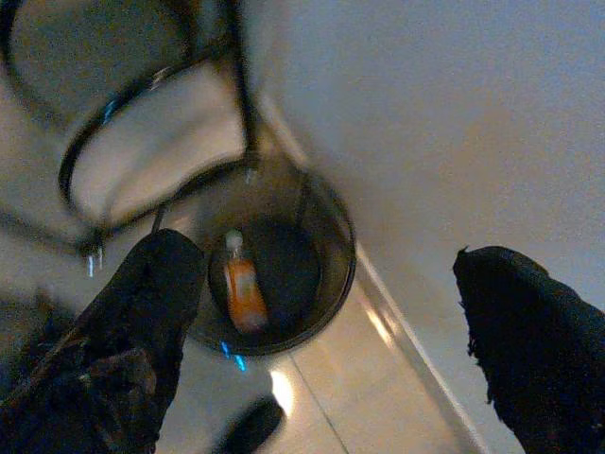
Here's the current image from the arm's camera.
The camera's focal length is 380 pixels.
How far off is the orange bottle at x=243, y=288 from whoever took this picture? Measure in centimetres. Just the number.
64.0
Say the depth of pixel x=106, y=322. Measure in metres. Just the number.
0.065
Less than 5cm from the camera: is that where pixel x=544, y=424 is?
No
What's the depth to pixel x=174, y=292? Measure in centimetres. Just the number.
8.1
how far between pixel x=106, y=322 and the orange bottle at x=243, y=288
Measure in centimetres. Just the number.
58.7
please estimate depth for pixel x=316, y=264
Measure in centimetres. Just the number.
67.2
